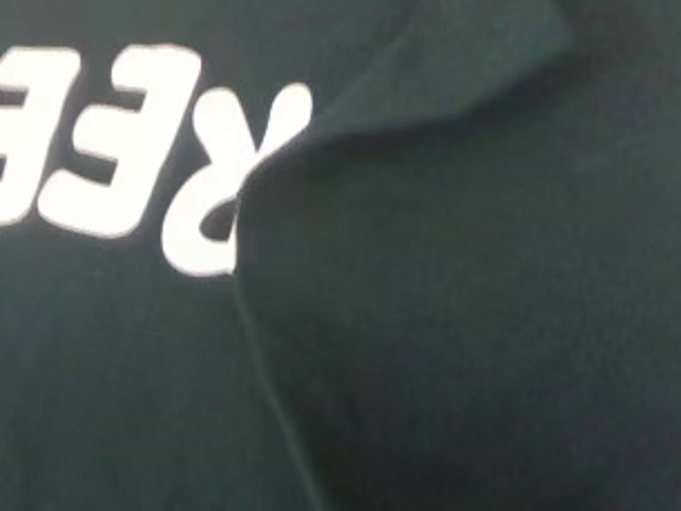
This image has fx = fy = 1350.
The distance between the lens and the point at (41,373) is 13.0 in.
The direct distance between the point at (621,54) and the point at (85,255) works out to 5.4 in.
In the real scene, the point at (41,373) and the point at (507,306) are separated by 4.7 in, point to point.
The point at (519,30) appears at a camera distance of 12.3 in.
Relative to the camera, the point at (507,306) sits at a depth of 11.2 in.
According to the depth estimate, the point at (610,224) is 11.2 in from the camera.
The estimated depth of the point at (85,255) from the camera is 13.5 in.
